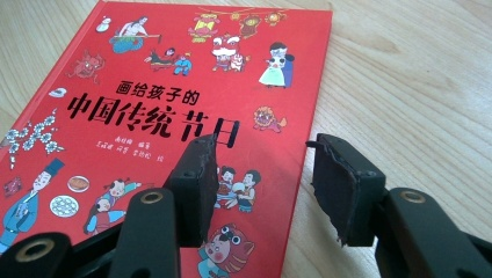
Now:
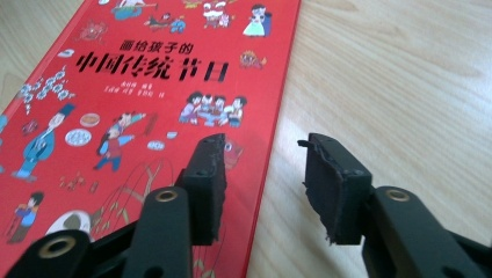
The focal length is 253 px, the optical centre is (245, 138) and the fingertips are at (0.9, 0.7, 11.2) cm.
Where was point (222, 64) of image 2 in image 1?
[232, 122]
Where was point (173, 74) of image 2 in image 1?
[175, 131]
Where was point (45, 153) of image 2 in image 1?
[27, 223]
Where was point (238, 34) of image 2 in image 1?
[253, 82]
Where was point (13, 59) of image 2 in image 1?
[4, 91]
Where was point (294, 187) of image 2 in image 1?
out of view
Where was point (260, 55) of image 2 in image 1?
[279, 113]
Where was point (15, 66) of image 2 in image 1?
[7, 100]
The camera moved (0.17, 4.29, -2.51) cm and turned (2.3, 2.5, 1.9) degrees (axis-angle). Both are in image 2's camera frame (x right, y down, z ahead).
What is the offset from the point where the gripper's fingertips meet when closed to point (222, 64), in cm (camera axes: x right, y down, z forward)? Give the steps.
Same point in image 1: (232, 122)
Lens distortion: small
Without the rotation = (232, 122) rotated by (-2.3, -2.5, -1.9) degrees = (221, 133)
Disparity in y = 133 − 64 = 69 px
Pixels from centre = 133 − 138 = -5 px
Depth = (focal length × move down − pixels from centre × move ahead) / disparity = (253 × 4.29 − (-5) × (-2.51)) / 69 = (1085.37 − 12.55) / 69 = 1072.82 / 69 = 15.5 cm
Right of the camera = (x − centre x) × depth / focal length = (222 − 245) × 15.5 / 253 = -1.4 cm
Down from the camera = (y − centre y) × depth / focal length = (64 − 138) × 15.5 / 253 = -4.5 cm
Offset = (right, down, depth) − fingertips = (-1.4, -4.5, 15.5) − (0.9, 0.7, 11.2) = (-2.3, -5.2, 4.3) cm
Between the fingers? no
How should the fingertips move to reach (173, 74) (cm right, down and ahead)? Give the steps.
Same point in image 1: (175, 131)
Lens distortion: small
Without the rotation = (175, 131) rotated by (-2.3, -2.5, -1.9) degrees = (163, 144)
Disparity in y = 144 − 74 = 70 px
Pixels from centre = 144 − 138 = 6 px
Depth = (focal length × move down − pixels from centre × move ahead) / disparity = (253 × 4.29 − 6 × (-2.51)) / 70 = (1085.37 − (-15.06)) / 70 = 1100.43 / 70 = 15.7 cm
Right of the camera = (x − centre x) × depth / focal length = (173 − 245) × 15.7 / 253 = -4.5 cm
Down from the camera = (y − centre y) × depth / focal length = (74 − 138) × 15.7 / 253 = -4.0 cm
Offset = (right, down, depth) − fingertips = (-4.5, -4.0, 15.7) − (0.9, 0.7, 11.2) = (-5.4, -4.7, 4.5) cm
Between the fingers? no
